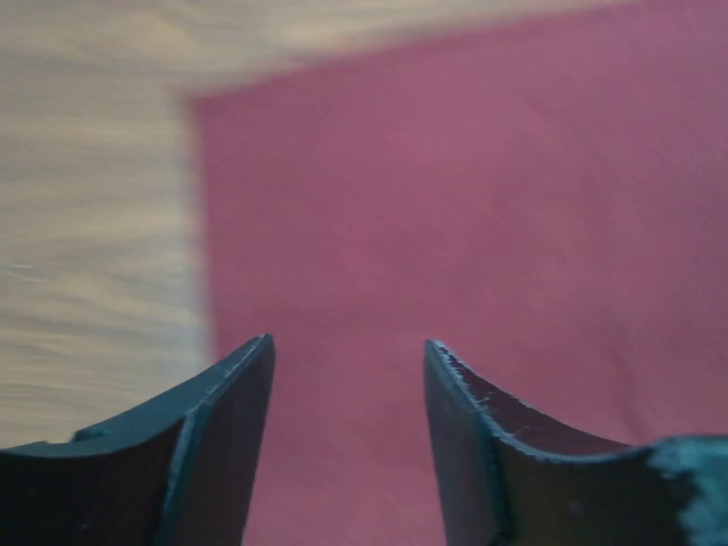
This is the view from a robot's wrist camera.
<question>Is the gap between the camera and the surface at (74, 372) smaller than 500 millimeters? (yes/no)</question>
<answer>yes</answer>
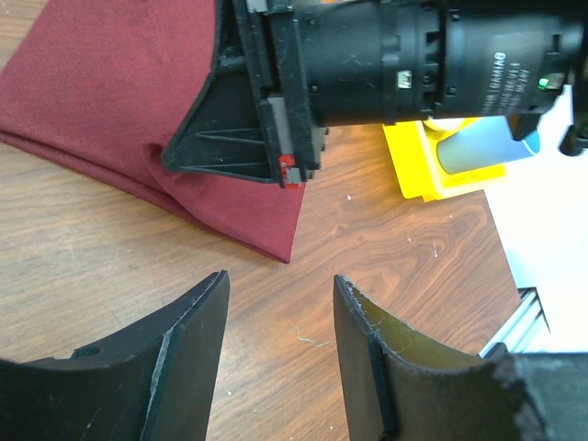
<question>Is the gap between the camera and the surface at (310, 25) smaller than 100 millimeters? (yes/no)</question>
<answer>no</answer>
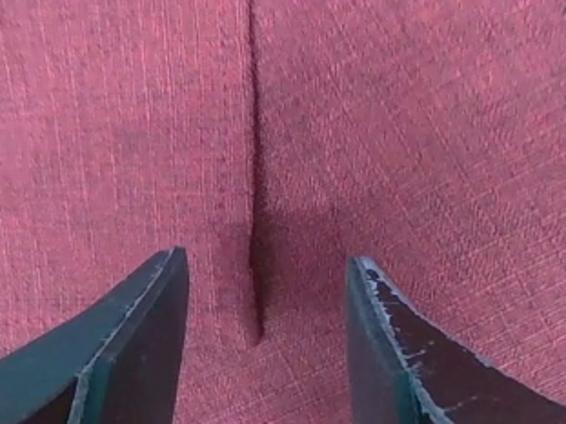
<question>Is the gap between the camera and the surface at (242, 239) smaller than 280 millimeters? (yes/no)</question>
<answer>yes</answer>
